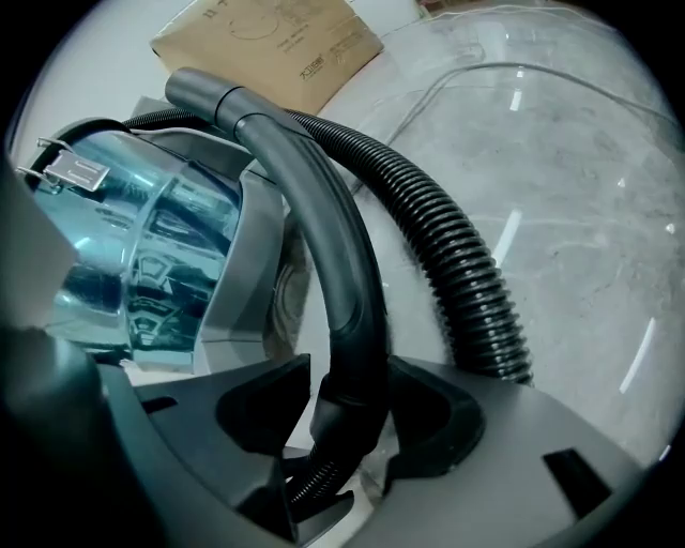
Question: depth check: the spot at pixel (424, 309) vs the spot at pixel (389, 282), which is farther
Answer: My answer is the spot at pixel (389, 282).

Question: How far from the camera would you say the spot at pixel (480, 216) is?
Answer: Somewhere near 9.1 centimetres.

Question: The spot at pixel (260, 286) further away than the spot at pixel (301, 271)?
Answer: No.

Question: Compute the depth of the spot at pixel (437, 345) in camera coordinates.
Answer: Around 9.4 centimetres.

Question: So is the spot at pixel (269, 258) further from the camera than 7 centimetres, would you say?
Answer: Yes.

